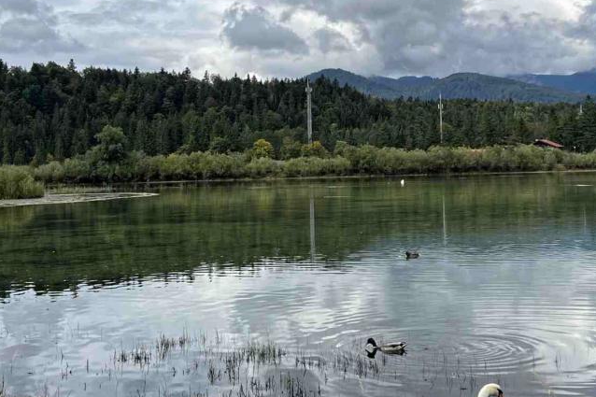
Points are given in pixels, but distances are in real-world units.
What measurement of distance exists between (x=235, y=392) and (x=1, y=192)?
69848 millimetres

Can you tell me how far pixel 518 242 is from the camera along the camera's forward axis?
36.9m

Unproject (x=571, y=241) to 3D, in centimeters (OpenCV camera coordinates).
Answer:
(1210, 190, 3692)

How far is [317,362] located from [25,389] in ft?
18.6

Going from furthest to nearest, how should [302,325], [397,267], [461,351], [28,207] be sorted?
[28,207] → [397,267] → [302,325] → [461,351]

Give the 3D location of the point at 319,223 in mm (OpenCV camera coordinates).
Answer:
(1304, 1498, 49461)

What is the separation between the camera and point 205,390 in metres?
15.4

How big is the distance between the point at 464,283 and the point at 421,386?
11488 mm

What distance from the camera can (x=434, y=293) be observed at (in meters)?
24.6

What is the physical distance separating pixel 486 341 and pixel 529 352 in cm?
116

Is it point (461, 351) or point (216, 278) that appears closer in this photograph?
point (461, 351)

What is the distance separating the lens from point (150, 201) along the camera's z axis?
7994cm

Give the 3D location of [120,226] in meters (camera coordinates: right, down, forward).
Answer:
(-10.98, 1.74, 51.55)

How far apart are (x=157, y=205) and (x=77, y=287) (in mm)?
44101

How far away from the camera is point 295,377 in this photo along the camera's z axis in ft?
52.5

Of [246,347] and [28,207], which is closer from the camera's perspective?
[246,347]

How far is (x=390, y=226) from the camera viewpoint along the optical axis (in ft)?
151

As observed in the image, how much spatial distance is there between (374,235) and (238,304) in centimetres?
1816

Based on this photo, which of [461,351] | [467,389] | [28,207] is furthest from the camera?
[28,207]

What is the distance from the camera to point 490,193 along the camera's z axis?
253 feet

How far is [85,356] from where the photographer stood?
60.2 ft

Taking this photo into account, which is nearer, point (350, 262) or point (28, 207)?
point (350, 262)

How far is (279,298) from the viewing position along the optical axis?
81.7ft
